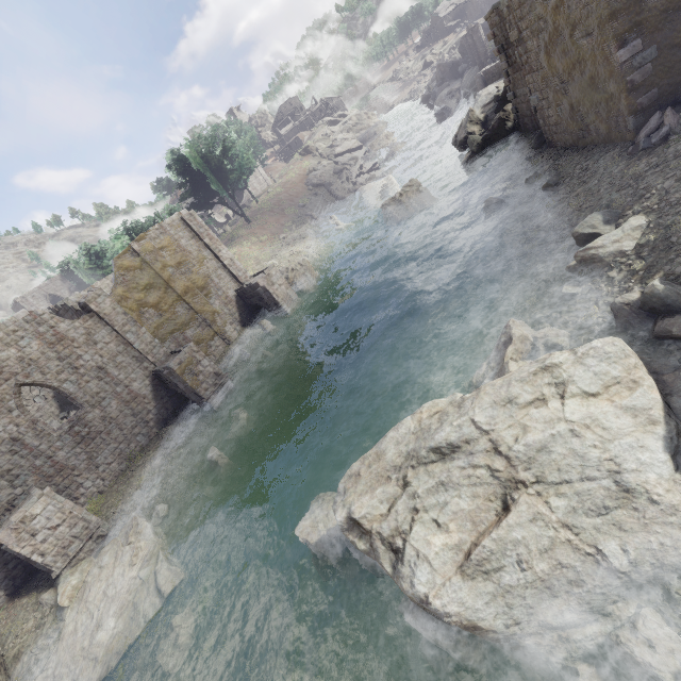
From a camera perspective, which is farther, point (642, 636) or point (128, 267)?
point (128, 267)

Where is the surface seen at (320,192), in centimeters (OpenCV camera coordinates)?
(-312, -2351, 5394)

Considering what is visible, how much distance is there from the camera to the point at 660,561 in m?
5.53

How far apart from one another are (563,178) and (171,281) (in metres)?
23.6

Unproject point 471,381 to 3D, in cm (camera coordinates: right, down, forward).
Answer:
(408, 127, 1058)

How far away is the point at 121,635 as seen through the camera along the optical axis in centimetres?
1207

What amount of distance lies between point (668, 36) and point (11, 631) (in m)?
33.2

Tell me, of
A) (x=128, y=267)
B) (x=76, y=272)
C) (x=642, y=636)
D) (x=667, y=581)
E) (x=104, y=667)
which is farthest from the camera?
(x=76, y=272)

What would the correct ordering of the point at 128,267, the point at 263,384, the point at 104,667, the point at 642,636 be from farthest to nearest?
the point at 128,267 → the point at 263,384 → the point at 104,667 → the point at 642,636

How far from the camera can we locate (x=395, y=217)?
28.0 m

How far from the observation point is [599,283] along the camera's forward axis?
9.89m

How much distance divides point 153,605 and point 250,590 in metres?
4.26

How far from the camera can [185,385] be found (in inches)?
822

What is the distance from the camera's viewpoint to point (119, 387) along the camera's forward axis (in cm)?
2064

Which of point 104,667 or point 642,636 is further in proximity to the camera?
point 104,667

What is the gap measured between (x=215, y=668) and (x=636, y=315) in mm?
15021

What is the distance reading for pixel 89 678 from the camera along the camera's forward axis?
36.5 ft

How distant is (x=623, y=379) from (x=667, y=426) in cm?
100

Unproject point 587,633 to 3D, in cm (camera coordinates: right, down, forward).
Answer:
(423, 501, 582)

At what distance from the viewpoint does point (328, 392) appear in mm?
17188

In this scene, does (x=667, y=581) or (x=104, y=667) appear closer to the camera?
(x=667, y=581)

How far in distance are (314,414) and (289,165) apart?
5973cm

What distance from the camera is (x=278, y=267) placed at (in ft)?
110
